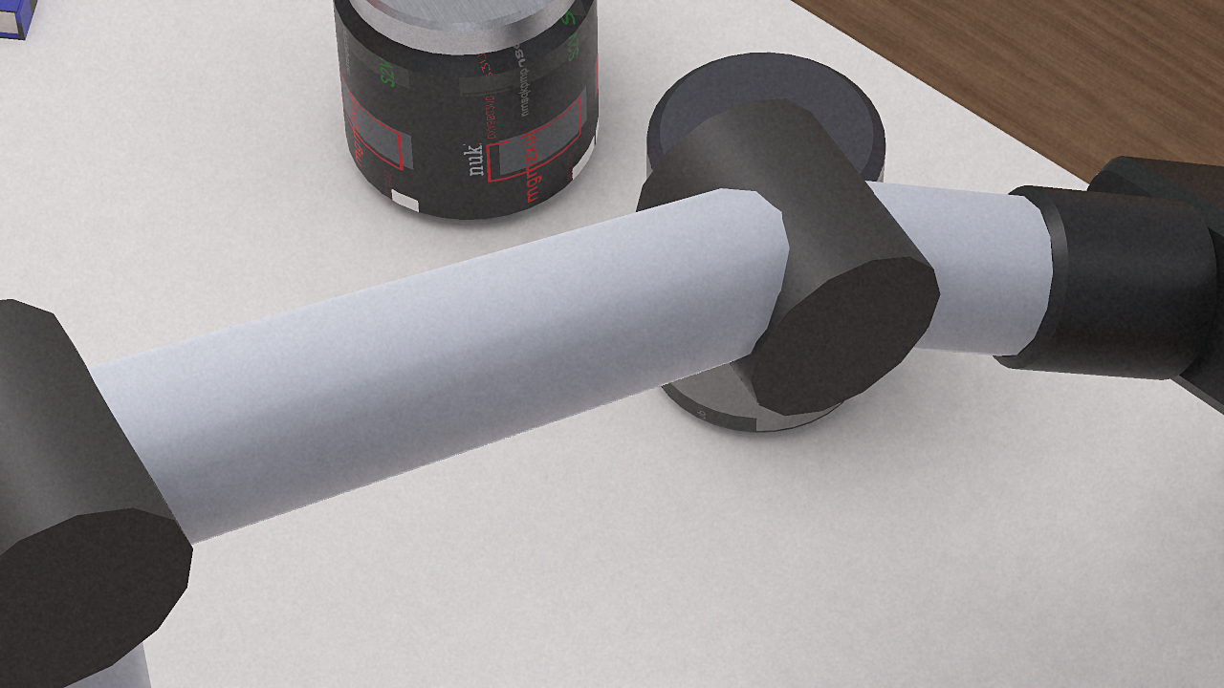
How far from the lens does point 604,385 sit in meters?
0.91

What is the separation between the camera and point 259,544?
1.17 meters

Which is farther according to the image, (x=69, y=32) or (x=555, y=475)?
(x=69, y=32)

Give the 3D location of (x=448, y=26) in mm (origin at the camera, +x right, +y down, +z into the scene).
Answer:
(-53, -102, 1171)

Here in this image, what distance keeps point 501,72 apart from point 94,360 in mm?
167

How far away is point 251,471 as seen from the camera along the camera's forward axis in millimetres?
811

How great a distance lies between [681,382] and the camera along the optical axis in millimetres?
1183

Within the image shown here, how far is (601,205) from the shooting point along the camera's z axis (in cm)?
125.2

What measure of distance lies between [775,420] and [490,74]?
146 mm

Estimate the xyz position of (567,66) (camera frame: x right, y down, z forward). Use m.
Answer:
(-0.015, -0.092, 1.204)

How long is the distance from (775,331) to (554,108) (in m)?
0.28

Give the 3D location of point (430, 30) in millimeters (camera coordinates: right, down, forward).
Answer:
(-58, -101, 1172)

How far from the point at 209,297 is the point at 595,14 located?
16.1 centimetres

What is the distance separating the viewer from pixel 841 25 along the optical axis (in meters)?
2.31

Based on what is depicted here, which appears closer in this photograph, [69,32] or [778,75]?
[778,75]

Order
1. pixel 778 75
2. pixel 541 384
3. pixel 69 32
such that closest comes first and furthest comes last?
pixel 541 384 → pixel 778 75 → pixel 69 32

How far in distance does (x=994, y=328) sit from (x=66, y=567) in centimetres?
32.4

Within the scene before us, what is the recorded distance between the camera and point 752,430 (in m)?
1.19

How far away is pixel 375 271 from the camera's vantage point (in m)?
1.24

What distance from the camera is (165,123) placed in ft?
4.19

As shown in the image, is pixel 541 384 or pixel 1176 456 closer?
pixel 541 384

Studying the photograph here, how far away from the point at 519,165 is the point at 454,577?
5.93 inches

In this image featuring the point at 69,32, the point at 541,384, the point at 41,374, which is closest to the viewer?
the point at 41,374
